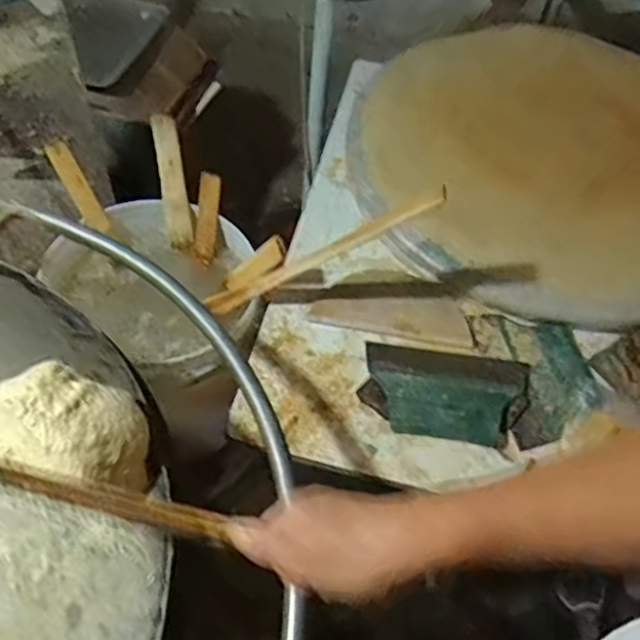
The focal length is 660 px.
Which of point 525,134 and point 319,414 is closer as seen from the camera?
point 319,414

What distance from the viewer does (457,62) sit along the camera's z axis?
42.04 inches

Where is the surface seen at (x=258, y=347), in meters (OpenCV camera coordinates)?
(-0.079, 0.035, 0.841)

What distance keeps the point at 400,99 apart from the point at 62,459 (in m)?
0.80

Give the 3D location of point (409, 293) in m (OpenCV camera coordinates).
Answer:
(0.122, -0.037, 0.906)

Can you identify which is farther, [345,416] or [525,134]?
[525,134]

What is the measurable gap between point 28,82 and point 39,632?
2.452 ft

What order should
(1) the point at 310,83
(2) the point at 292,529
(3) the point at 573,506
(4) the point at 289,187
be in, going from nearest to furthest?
(3) the point at 573,506, (2) the point at 292,529, (1) the point at 310,83, (4) the point at 289,187

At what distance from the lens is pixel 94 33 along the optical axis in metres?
1.49

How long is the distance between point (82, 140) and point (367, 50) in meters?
1.89

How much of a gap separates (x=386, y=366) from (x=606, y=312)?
12.36 inches

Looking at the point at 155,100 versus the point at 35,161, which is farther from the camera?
the point at 155,100

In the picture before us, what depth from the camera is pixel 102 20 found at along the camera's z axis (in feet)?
4.86

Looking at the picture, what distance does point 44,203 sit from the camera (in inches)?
40.57

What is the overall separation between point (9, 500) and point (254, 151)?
1656mm

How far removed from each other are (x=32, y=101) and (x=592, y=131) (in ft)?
2.73

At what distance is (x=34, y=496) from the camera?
0.50 m

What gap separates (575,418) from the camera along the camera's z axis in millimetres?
793

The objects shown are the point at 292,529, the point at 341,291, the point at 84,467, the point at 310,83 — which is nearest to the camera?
the point at 292,529

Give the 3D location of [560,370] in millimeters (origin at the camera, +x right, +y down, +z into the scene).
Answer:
(304, 63, 835)

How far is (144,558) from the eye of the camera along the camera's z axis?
482 mm

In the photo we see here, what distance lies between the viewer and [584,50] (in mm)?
1225

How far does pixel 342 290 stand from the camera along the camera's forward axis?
0.92 meters
